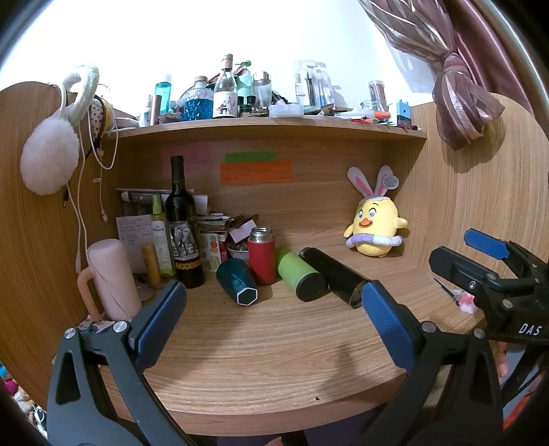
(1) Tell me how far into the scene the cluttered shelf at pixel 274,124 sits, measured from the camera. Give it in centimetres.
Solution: 35.9 cm.
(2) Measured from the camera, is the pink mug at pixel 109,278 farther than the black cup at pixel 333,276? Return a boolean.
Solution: False
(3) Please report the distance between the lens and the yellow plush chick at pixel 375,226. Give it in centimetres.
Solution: 53.0 cm.
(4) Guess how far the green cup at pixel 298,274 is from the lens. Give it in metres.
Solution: 0.396 m.
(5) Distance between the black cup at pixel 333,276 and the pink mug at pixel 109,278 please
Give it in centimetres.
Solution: 41.2 cm.
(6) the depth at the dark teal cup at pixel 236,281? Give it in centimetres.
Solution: 38.3 cm.
